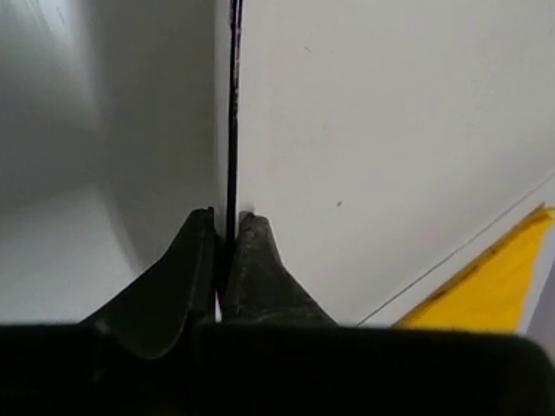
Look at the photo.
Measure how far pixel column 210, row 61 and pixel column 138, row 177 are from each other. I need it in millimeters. Somewhere around 38 millimeters.
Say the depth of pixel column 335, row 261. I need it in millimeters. Approximately 240 millimeters.
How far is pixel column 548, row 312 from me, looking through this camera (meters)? Somewhere near 0.547 meters.
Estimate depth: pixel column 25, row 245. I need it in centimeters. Roughly 14.8 centimeters from the viewpoint.
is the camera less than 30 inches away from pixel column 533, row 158 yes
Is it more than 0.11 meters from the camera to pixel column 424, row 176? yes
